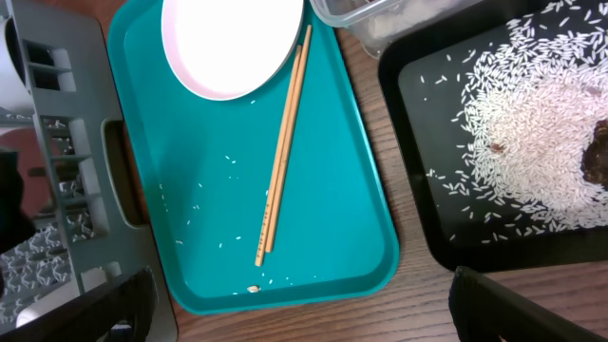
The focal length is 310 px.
Give me the range from the camera to pixel (24, 288). Answer in centimetres. Round it. Tell me briefly. -> Maybe 53cm.
What's the depth of pixel (92, 49) in this frame, in centimetres? Round it. Tell me briefly. -> About 43cm.
distance pixel (500, 224) and pixel (258, 221)
Answer in centimetres. Round it. Tell me briefly. -> I get 23cm.
How much larger is the depth of pixel (223, 243) than that of pixel (500, 224), in centimetres? Round it. Tell me briefly. -> 12cm, approximately.
